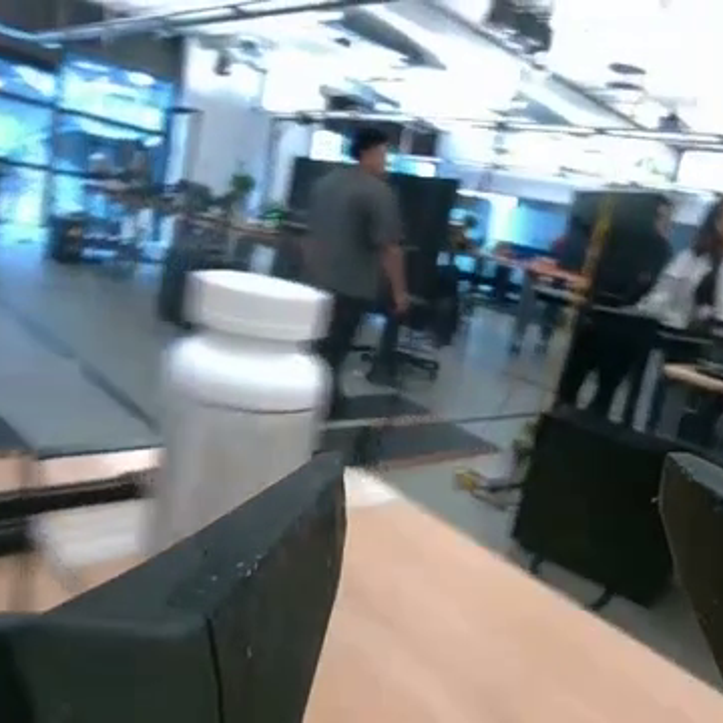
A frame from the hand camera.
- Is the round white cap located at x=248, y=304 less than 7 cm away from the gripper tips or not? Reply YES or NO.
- NO
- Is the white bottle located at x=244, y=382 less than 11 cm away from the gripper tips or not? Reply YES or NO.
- NO
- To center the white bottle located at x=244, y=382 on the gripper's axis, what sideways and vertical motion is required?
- 9.1 cm to the left and 3.9 cm down
